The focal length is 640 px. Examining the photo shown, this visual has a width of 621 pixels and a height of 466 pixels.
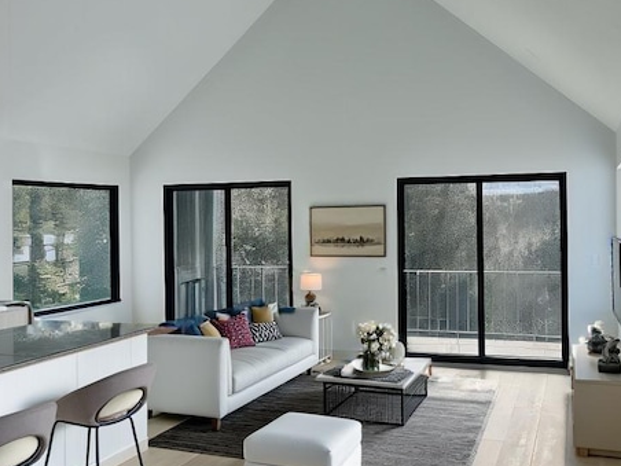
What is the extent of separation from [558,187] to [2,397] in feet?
18.1

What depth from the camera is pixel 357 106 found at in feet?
24.1

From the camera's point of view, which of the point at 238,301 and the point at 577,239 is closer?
the point at 577,239

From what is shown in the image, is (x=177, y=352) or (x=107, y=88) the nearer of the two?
(x=177, y=352)

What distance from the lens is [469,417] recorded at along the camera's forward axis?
5.20 metres

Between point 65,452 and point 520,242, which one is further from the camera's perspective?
point 520,242

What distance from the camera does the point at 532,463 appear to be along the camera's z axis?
420cm

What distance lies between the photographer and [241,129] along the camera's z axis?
7.95 meters

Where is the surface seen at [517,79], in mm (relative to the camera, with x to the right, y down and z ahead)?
(2211, -1645, 6635)

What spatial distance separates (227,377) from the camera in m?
5.11

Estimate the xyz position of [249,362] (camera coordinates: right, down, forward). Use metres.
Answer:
(-0.53, 1.13, 5.64)

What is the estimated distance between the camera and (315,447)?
11.7 feet

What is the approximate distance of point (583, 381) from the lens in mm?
4241

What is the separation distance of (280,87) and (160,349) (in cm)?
375

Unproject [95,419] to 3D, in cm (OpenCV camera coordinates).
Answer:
(-114, 99, 348)

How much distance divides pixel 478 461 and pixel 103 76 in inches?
205

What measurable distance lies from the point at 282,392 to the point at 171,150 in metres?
3.80

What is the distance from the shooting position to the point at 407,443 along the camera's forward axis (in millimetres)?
4633

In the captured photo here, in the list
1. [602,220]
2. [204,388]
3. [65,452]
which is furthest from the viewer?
[602,220]

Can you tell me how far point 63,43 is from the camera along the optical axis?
5931 mm

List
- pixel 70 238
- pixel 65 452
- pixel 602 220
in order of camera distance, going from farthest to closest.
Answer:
1. pixel 70 238
2. pixel 602 220
3. pixel 65 452

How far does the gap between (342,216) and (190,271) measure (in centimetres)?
233

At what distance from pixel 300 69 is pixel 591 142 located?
3.40 metres
